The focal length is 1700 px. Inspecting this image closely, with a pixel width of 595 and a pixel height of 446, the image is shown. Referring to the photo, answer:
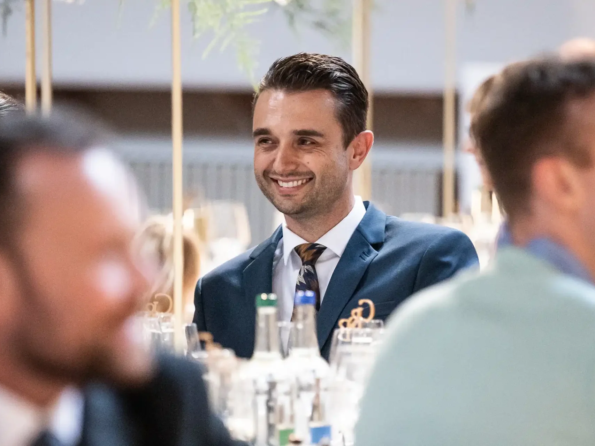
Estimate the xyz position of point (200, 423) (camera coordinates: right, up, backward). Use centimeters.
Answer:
(-8, -16, -139)

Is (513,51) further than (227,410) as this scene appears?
Yes

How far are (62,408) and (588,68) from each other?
1081 mm

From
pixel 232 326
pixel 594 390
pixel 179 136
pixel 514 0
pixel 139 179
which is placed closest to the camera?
pixel 139 179

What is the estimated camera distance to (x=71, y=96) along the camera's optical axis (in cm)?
1288

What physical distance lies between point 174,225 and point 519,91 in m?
3.36

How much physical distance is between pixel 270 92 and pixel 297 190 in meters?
0.30

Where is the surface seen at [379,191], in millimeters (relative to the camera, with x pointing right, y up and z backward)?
(727, 276, -15043)

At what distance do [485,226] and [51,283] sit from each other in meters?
8.77

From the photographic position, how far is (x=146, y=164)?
13.2m

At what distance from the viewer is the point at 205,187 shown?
14.2m

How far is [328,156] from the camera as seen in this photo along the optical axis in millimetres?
4668

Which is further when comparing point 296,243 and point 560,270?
point 296,243

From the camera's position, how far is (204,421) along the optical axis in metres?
1.40

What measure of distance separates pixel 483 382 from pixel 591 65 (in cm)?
43

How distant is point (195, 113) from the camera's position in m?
14.0

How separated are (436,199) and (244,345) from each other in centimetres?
1055

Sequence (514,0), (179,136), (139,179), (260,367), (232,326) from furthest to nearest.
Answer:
(514,0)
(179,136)
(232,326)
(260,367)
(139,179)

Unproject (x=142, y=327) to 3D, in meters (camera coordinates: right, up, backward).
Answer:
(-0.11, -0.08, -1.23)

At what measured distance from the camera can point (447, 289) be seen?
2.11m

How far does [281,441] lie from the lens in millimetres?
3180

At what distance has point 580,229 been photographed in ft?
6.64

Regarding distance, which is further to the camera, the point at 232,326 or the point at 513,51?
the point at 513,51
